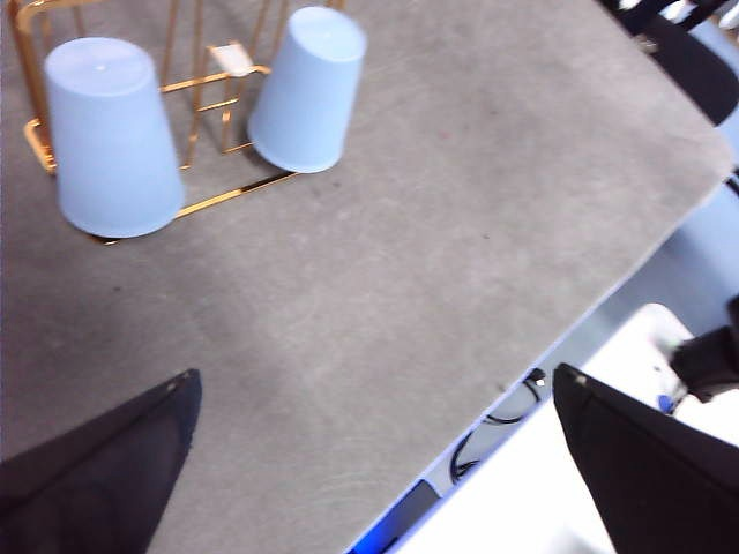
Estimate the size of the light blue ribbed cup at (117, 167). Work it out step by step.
Real span ≈ 12.7 cm
Edges: (102, 38), (126, 237)
Apparent span = sqrt((126 - 102)^2 + (237 - 38)^2) = 200 px
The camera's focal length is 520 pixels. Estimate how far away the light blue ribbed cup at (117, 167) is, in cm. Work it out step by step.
Depth = focal length * real span / apparent span = 520 * 12.7 / 200 = 33.0 cm
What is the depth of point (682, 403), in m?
0.52
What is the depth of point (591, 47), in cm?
78.7
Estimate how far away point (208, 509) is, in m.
0.35
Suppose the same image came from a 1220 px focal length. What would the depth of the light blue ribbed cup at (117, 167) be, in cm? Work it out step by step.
Depth = focal length * real span / apparent span = 1220 * 12.7 / 200 = 77.5 cm
